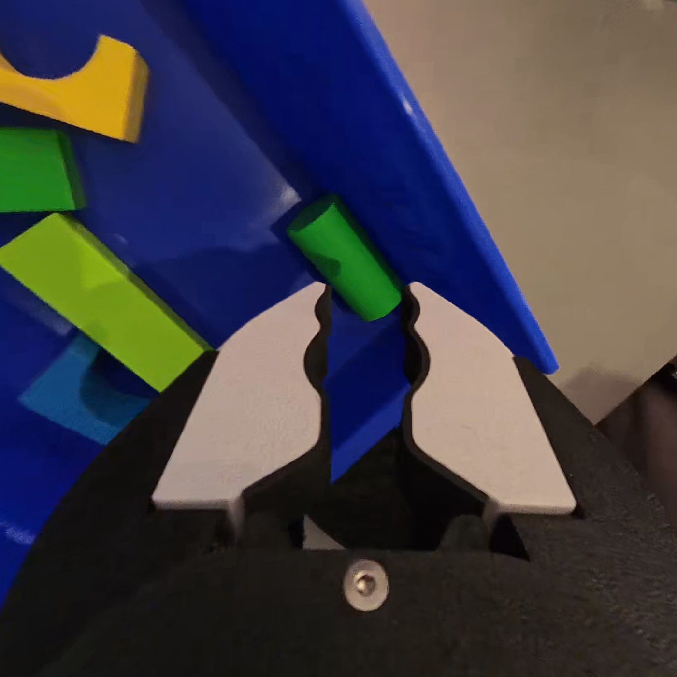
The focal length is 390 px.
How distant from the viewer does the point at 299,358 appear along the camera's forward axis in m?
0.09

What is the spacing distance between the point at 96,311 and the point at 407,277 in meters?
0.14

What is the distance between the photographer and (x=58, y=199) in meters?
0.16

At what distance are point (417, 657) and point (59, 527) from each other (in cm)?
5.4

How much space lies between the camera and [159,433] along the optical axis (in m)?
0.08

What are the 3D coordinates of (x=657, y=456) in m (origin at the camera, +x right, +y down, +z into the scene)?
(0.280, 0.102, 0.325)

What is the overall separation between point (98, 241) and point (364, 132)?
12.5cm

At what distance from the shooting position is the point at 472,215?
11.2 cm

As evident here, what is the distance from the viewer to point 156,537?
0.205ft

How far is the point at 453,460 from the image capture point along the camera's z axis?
0.229 ft

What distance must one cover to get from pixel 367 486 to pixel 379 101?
22.9 centimetres

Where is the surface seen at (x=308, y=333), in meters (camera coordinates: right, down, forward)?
(-0.007, -0.002, 0.103)

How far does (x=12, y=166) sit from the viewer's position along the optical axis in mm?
148

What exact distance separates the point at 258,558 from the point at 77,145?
181 millimetres

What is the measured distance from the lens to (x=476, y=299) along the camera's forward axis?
0.15 meters

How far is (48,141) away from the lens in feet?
0.48

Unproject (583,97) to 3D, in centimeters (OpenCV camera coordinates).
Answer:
(14.8, -14.5, 21.2)
